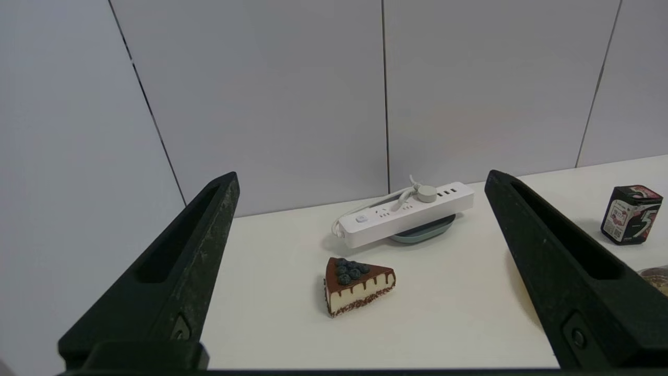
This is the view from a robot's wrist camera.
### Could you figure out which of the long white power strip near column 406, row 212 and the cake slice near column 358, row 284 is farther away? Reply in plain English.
Between the cake slice near column 358, row 284 and the long white power strip near column 406, row 212, the one that lies farther from the camera is the long white power strip.

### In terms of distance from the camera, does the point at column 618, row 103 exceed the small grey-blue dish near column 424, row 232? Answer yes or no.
yes

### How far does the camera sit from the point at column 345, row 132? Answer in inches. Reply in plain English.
Measured from the camera, the point at column 345, row 132 is 24.6in away.

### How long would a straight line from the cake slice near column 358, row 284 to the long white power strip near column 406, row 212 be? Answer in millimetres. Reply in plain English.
The distance of the cake slice near column 358, row 284 from the long white power strip near column 406, row 212 is about 158mm.

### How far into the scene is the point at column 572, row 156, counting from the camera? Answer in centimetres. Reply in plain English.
The point at column 572, row 156 has a depth from the camera of 69.3cm.

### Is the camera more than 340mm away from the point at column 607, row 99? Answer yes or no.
yes

